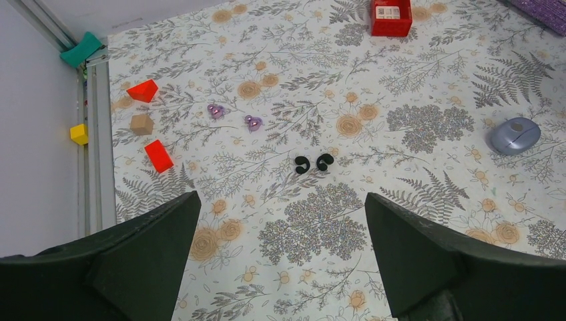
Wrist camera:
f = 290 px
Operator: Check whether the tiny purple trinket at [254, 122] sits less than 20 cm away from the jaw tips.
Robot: Nope
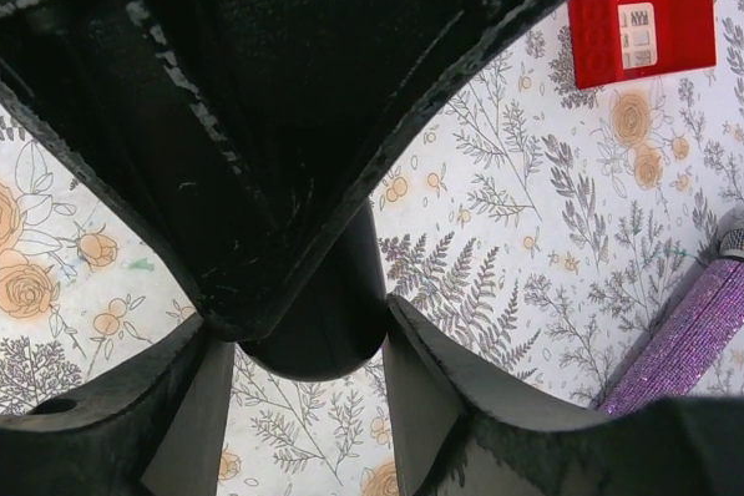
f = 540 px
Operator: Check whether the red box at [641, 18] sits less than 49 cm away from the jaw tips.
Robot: Yep
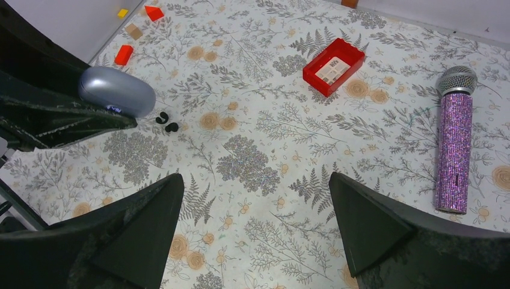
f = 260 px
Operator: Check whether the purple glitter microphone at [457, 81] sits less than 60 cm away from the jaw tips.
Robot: Yep
